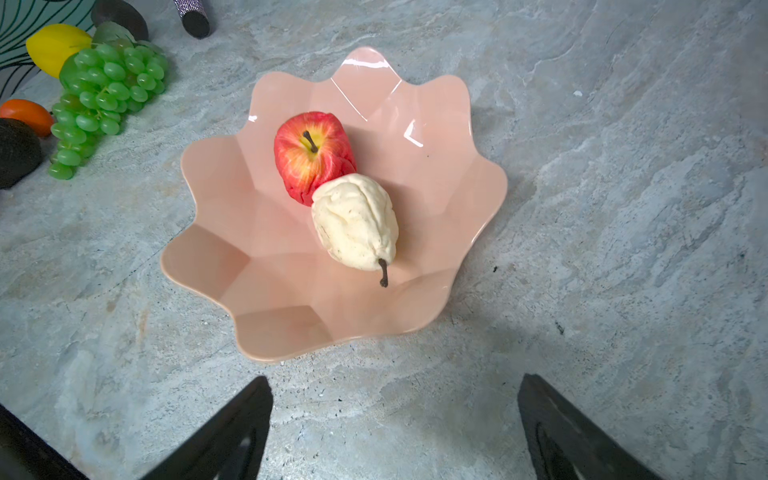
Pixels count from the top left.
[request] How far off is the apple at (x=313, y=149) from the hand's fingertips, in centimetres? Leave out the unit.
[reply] 17.1
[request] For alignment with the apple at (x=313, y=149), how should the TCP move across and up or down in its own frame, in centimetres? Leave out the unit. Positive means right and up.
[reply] (-6.0, 5.0)
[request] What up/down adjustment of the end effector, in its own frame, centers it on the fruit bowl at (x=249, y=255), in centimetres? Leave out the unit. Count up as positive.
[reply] -2.7
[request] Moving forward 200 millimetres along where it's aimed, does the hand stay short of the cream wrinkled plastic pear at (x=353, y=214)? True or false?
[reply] False.
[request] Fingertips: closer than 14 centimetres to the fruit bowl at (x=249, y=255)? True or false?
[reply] False.
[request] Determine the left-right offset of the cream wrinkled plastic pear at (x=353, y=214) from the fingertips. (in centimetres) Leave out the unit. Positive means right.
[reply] -2.5
